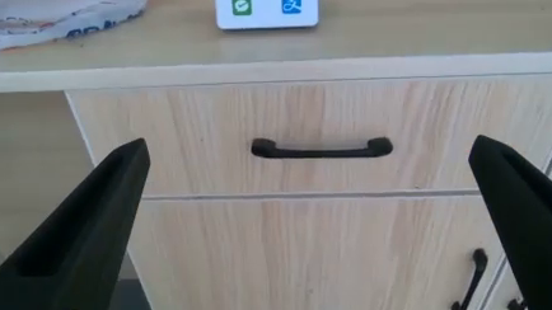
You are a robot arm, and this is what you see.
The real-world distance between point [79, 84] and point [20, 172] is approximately 35 inches.
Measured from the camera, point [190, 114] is 15 inches away.
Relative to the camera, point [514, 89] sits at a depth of 15 inches.
